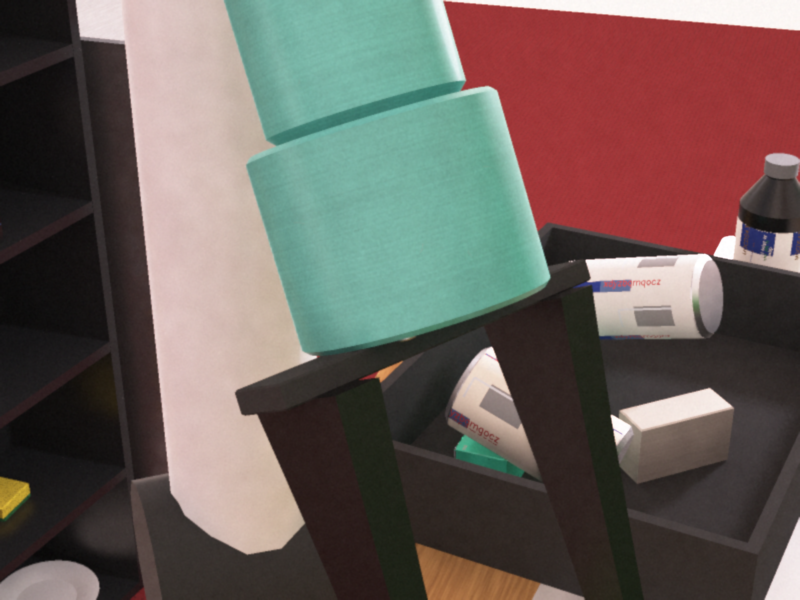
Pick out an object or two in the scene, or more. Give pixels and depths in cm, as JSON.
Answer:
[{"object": "can", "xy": [656, 297], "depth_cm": 102.4}]

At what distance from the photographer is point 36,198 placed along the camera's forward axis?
1964mm

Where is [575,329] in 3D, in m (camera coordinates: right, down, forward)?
(0.044, 0.007, 0.333)

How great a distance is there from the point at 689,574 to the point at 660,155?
340.7 centimetres

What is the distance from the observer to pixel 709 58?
501.0 centimetres

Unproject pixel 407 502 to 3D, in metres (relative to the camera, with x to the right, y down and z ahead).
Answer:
(0.005, 0.141, 0.916)

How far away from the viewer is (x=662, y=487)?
0.98 m

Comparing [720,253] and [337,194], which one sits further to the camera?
[720,253]

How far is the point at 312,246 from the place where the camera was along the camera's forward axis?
29.1 cm

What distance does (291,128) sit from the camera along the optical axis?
0.967 feet

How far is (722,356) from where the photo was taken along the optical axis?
3.782ft

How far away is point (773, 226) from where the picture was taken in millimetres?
1181

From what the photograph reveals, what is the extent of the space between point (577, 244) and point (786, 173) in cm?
19.6

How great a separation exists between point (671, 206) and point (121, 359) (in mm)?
2066

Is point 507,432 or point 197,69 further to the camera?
point 507,432

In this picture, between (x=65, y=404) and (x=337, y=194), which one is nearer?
(x=337, y=194)

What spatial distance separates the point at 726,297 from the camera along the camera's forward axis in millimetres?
1170

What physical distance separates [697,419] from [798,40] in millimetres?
4587
